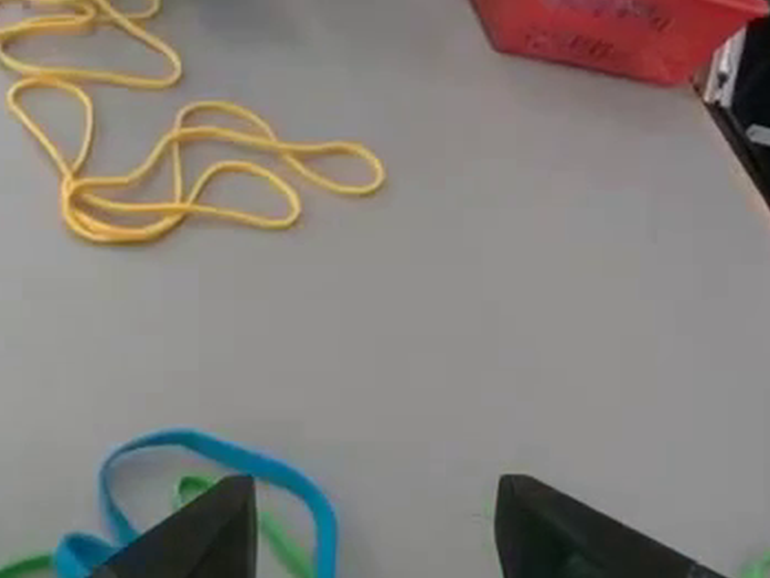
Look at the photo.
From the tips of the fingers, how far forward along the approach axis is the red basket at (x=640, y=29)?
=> 325 millimeters
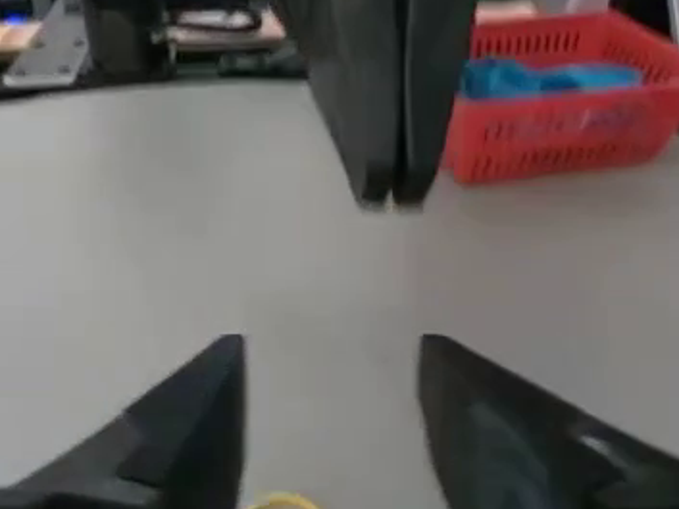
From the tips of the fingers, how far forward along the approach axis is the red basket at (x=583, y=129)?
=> 231 millimeters
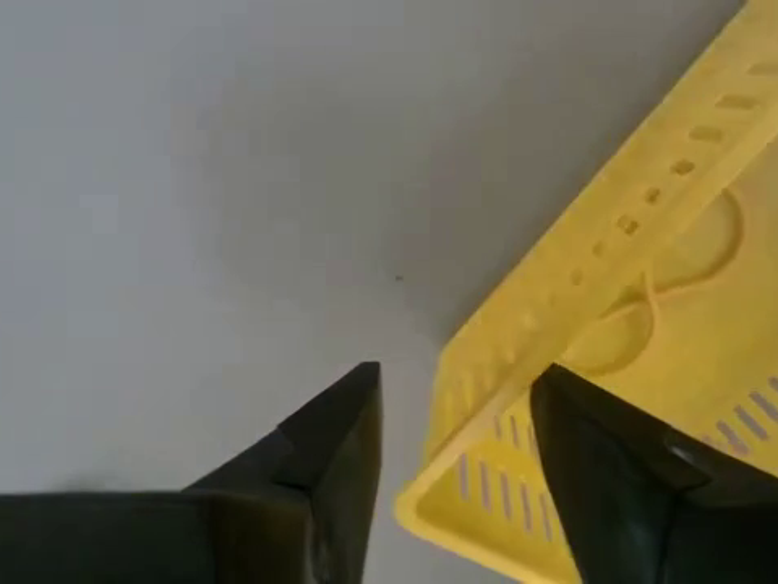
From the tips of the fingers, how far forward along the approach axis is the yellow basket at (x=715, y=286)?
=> 48 millimeters
